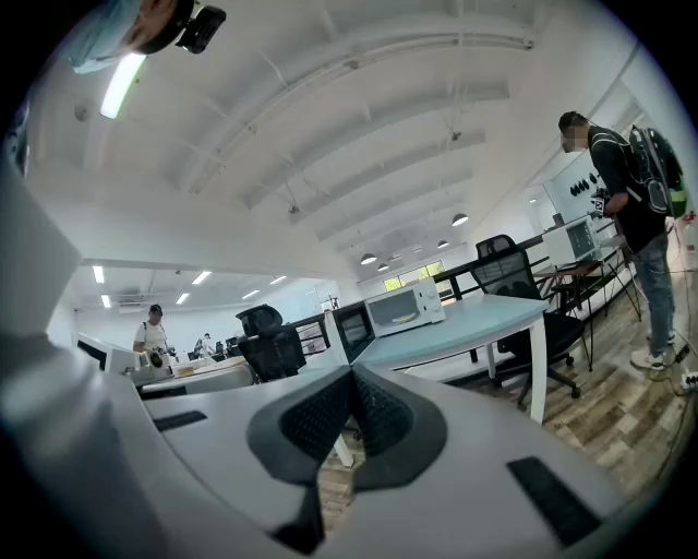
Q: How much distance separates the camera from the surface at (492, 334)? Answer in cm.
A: That's 50.5 cm.
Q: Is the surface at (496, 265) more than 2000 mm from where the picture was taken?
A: No.
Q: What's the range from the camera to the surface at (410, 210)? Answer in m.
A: Roughly 5.007 m from the viewpoint.
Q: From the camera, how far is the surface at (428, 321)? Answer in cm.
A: That's 88.3 cm.
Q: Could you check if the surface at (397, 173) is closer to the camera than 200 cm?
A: No.
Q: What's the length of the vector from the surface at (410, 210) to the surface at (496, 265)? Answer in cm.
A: roughly 457.7 cm
